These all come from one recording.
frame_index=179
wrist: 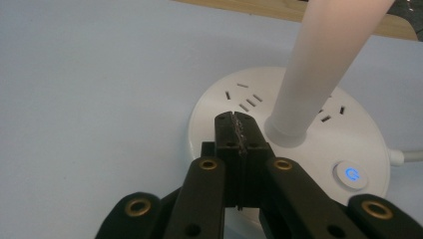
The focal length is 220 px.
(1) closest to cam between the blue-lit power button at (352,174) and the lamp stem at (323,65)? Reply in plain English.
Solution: Between the blue-lit power button at (352,174) and the lamp stem at (323,65), the one more in the foreground is the lamp stem.
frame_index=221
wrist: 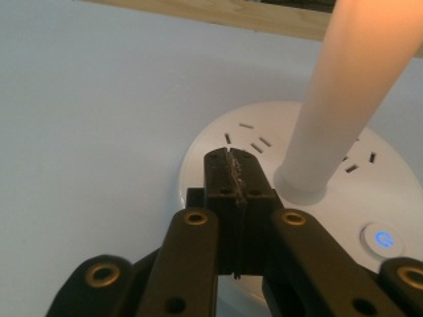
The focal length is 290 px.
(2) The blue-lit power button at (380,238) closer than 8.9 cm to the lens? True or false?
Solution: false
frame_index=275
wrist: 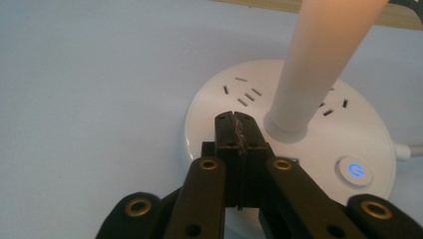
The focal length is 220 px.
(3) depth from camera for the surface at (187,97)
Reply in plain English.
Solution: The surface at (187,97) lies at roughly 17.7 cm from the camera.
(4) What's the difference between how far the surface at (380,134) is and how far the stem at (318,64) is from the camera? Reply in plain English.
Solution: How much farther the surface at (380,134) is than the stem at (318,64) from the camera: 4.4 cm.
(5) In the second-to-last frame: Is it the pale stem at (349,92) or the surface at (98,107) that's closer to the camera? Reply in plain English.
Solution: In the comparison between the pale stem at (349,92) and the surface at (98,107), the closer to the camera is the pale stem at (349,92).
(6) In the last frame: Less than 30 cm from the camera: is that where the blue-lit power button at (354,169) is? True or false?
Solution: true
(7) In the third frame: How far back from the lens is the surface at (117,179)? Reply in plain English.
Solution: The z-distance from the camera to the surface at (117,179) is 13.9 cm.
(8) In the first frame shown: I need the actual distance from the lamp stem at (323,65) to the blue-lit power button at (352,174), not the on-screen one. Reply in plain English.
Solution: The lamp stem at (323,65) and the blue-lit power button at (352,174) are 6.9 cm apart.
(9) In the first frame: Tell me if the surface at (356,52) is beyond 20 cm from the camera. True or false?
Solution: false
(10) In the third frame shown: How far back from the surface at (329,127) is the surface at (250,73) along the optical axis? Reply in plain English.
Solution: Seen from the camera, the surface at (250,73) lies further off than the surface at (329,127) by about 2.4 cm.
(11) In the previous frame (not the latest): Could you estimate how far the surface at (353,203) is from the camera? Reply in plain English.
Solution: The depth of the surface at (353,203) is 13.5 cm.
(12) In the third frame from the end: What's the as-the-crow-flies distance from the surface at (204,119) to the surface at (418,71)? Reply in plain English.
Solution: Measured in 3D, the distance from the surface at (204,119) to the surface at (418,71) is 22.5 cm.
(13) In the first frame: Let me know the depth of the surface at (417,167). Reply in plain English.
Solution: The estimated depth of the surface at (417,167) from the camera is 15.4 cm.
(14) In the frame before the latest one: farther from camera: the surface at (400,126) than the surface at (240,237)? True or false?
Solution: true
